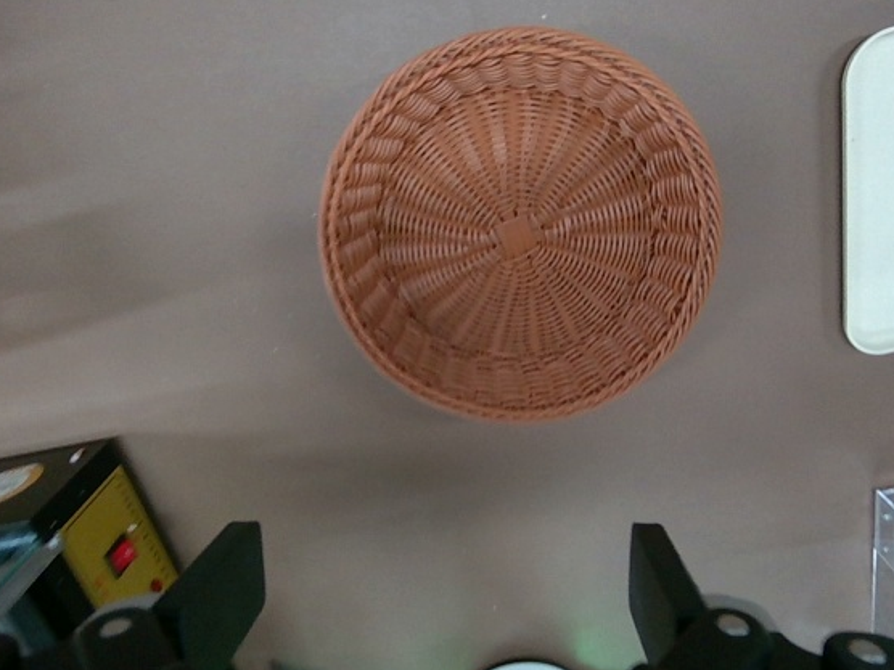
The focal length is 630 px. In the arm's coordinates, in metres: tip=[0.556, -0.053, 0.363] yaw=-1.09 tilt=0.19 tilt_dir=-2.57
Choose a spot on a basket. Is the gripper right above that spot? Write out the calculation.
Basket: at (520, 219)
Spot straight below the gripper: (471, 242)
Gap right in the picture ≈ 0.037 m
Gap up in the picture ≈ 0.018 m
Picture right, in the arm's axes = (cos(yaw), sin(yaw)) = (cos(-1.09), sin(-1.09)) = (0.462, -0.887)
Picture up, in the arm's axes = (-sin(yaw), cos(yaw)) = (0.887, 0.462)
Move = gap right × picture right + gap up × picture up = 0.037 × (0.462, -0.887) + 0.018 × (0.887, 0.462) = (0.033, -0.025) m
New position = tip + move = (0.556, -0.053) + (0.033, -0.025) = (0.589, -0.078) m
Length of the move = √(0.033² + (-0.025)²) = 0.041 m
Lined up (within 0.02 m)? 0.041 ≥ 0.02, so no
